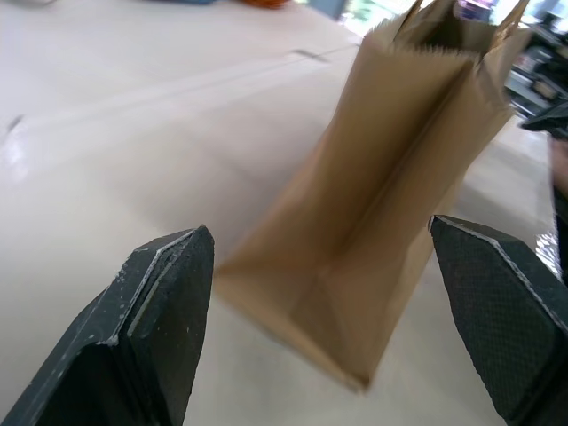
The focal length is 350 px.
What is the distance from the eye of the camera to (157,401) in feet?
0.201

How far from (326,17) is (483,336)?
76.2 centimetres

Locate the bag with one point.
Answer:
(398, 178)

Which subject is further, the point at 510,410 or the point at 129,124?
the point at 129,124

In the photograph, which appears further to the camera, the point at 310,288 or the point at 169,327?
the point at 310,288

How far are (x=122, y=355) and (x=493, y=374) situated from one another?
71mm

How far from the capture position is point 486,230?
3.18 inches

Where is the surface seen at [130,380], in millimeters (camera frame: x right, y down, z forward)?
(-26, 28, 58)

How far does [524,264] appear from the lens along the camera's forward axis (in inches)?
2.61

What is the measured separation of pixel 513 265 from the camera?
67 mm

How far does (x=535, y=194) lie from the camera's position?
1.322ft

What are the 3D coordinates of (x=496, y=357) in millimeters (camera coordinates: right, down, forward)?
(42, 29, 69)

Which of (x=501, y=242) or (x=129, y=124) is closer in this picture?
(x=501, y=242)

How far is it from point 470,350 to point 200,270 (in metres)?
0.066

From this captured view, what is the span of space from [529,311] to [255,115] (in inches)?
11.50

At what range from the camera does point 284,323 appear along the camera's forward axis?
170mm

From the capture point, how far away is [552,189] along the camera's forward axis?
0.430 metres

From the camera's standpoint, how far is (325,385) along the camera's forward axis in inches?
6.09
